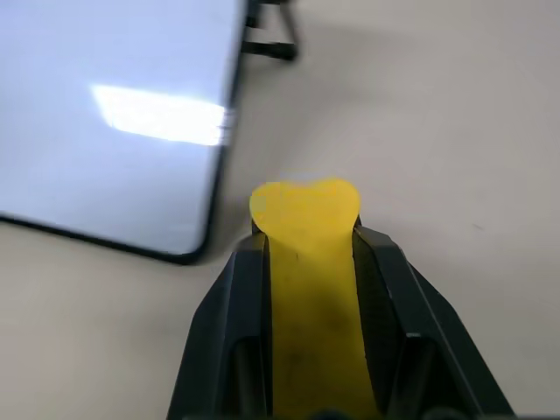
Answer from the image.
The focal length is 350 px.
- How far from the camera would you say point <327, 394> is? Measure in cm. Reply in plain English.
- Looking through the camera, point <327, 394> is about 8.0 cm away.
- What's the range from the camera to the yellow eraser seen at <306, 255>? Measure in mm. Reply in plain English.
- The z-distance from the camera to the yellow eraser seen at <306, 255> is 93 mm.
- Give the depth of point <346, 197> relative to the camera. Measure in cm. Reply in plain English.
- Relative to the camera, point <346, 197> sits at a depth of 10.0 cm.
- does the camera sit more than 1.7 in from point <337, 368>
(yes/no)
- yes
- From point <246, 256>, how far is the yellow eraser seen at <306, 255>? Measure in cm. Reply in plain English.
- Measured in 3D, the distance from point <246, 256> to the yellow eraser seen at <306, 255> is 2.1 cm.
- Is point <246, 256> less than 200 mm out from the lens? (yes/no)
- yes
